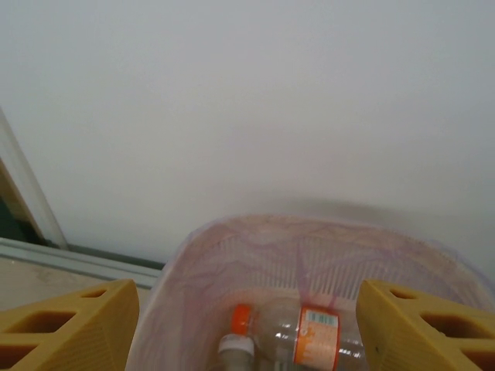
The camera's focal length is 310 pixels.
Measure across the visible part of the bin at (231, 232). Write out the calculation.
Actual size ≈ 24.9 cm
Edge pixels: (145, 308), (446, 248)
Size in the image = √((446 − 145)² + (308 − 248)²) = 307 px
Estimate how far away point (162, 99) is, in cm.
45.2
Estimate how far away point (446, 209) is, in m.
0.443
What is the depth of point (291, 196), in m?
0.499
